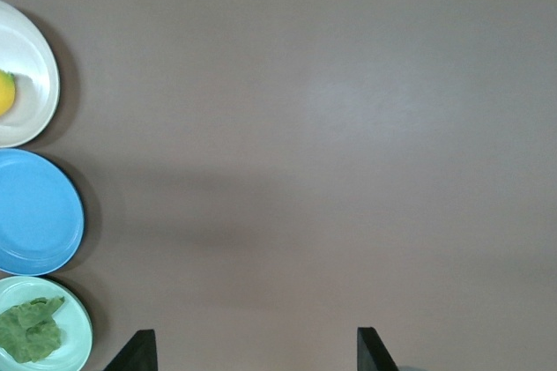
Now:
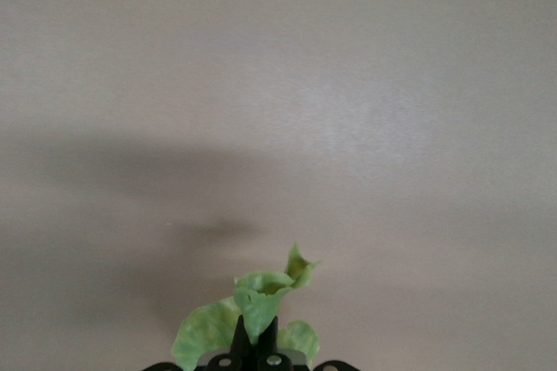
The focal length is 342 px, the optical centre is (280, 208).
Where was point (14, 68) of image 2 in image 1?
[215, 101]
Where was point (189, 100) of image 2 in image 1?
[290, 107]
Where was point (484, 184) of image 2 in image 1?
[434, 135]
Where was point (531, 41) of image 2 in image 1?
[449, 64]
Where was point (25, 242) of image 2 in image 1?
[218, 179]
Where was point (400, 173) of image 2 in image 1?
[390, 133]
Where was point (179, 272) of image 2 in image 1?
[288, 189]
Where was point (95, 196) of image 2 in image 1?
[249, 155]
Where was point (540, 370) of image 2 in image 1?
[476, 232]
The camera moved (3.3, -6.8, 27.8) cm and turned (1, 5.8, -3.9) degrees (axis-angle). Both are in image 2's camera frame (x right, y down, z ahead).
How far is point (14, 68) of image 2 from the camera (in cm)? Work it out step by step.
Match in image 1: (215, 101)
Lens distortion: small
Corrected for the turn = (215, 101) rotated by (-1, -5.8, 3.9) degrees = (186, 100)
Parallax in x = 186 - 14 = 172 px
Pixels from centre = 186 - 280 = -94 px
Depth = (focal length * move right - pixels from centre * move ahead) / parallax = (342 * 3.3 - (-94) * 27.8) / 172 = (1128.6 - (-2613.2)) / 172 = 3741.8 / 172 = 21.8 cm
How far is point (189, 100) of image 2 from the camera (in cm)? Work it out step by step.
Match in image 1: (290, 107)
Lens distortion: small
Corrected for the turn = (290, 107) rotated by (-1, -5.8, 3.9) degrees = (262, 113)
Parallax in x = 262 - 189 = 73 px
Pixels from centre = 262 - 280 = -18 px
Depth = (focal length * move right - pixels from centre * move ahead) / parallax = (342 * 3.3 - (-18) * 27.8) / 73 = (1128.6 - (-500.4)) / 73 = 1629 / 73 = 22.3 cm
